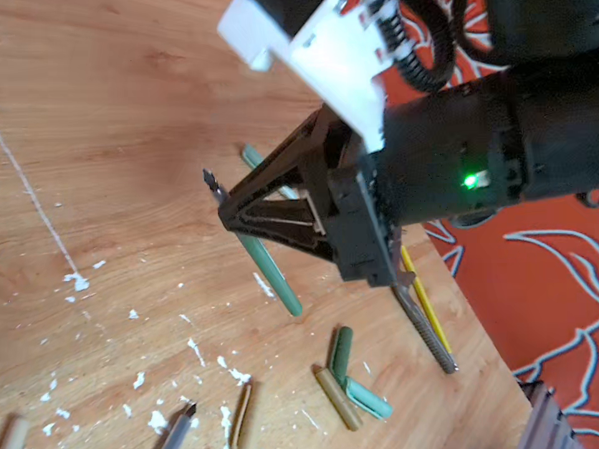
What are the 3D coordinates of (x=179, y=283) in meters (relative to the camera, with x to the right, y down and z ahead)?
(-0.100, 0.045, 0.333)

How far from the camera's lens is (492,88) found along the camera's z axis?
0.667ft

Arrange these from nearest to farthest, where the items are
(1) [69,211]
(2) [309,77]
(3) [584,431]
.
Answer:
(2) [309,77] < (1) [69,211] < (3) [584,431]

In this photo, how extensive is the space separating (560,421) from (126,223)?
0.699m

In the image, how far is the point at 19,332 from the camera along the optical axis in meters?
0.231

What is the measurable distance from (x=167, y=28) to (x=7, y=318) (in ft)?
1.232

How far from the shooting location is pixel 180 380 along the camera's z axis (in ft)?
0.966

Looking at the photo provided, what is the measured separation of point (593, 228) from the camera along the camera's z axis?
66.8 cm

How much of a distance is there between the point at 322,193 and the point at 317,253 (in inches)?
1.71

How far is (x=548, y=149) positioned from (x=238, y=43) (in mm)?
133

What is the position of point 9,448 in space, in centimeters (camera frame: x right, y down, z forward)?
(-15.5, 11.3, 19.5)

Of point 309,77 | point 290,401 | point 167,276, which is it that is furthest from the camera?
point 290,401

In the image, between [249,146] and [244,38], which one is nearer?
[244,38]

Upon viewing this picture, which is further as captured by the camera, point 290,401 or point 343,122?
point 290,401

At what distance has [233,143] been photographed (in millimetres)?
472

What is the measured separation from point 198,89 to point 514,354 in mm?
631

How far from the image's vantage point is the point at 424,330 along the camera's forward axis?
0.547 m

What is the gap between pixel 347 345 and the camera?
428 millimetres

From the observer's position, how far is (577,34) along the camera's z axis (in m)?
0.165

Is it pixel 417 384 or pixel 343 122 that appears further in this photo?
pixel 417 384

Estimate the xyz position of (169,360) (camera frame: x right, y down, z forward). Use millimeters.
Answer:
(-97, 94, 295)

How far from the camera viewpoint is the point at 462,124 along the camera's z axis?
0.201 meters

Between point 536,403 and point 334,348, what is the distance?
417mm
